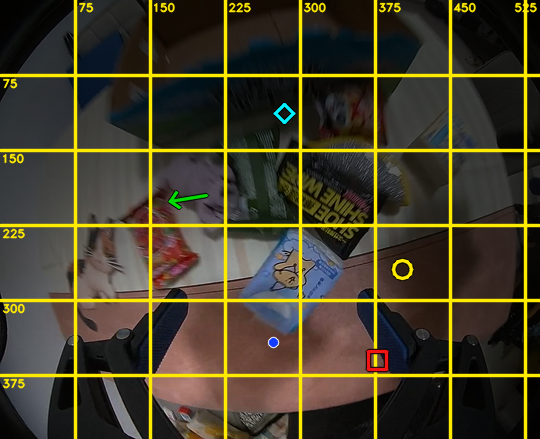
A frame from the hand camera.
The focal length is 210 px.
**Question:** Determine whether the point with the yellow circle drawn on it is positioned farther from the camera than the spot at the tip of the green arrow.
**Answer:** No

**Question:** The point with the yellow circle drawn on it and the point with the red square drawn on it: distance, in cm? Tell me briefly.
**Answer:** About 15.3cm apart.

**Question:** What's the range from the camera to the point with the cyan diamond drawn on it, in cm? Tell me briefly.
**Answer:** About 27.0cm from the camera.

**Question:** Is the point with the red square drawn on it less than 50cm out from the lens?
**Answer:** Yes

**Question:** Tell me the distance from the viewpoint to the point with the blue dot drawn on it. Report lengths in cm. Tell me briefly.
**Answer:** It's 27.1cm away.

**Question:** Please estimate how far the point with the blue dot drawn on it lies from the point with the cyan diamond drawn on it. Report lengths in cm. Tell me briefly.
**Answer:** I'd say 33.2cm.

